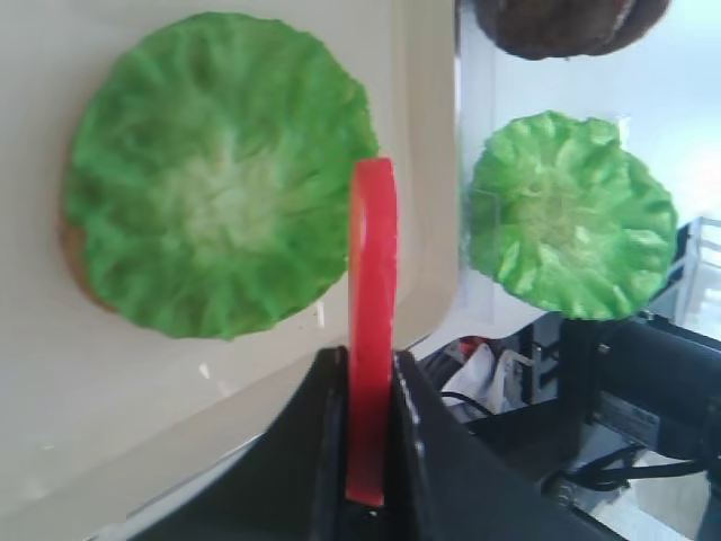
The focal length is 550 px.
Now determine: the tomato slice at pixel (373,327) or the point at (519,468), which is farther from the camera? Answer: the point at (519,468)
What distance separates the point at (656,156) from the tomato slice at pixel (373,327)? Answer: approx. 16.5 inches
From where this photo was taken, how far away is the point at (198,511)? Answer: approx. 2.5 inches
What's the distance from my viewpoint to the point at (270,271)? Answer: approx. 8.8 inches
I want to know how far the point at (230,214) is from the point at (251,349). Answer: approx. 3.0 inches
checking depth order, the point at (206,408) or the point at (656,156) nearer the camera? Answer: the point at (206,408)
